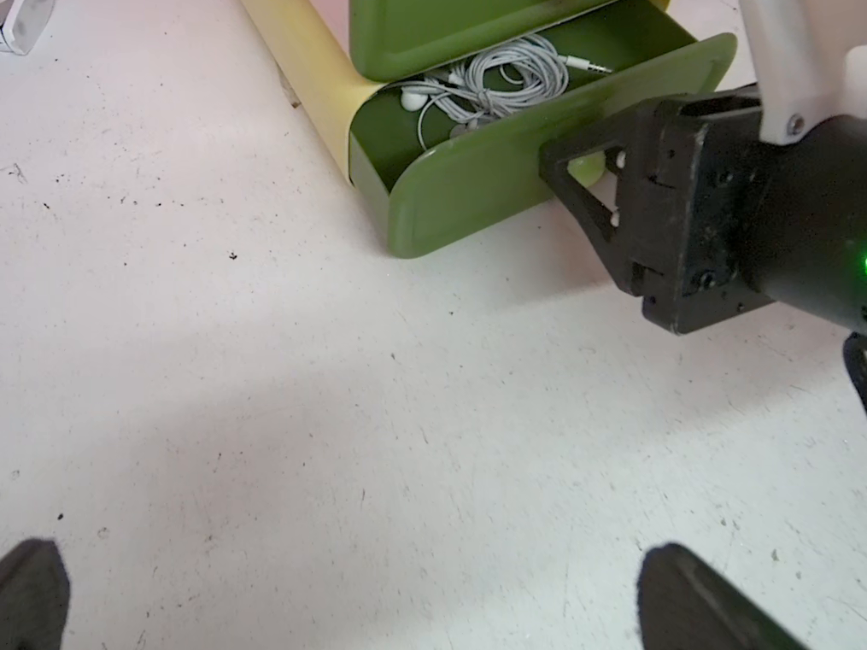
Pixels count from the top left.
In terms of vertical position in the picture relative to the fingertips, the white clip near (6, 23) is further up.
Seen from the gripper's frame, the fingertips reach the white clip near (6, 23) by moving 219 mm to the left, 46 mm up and 309 mm forward.
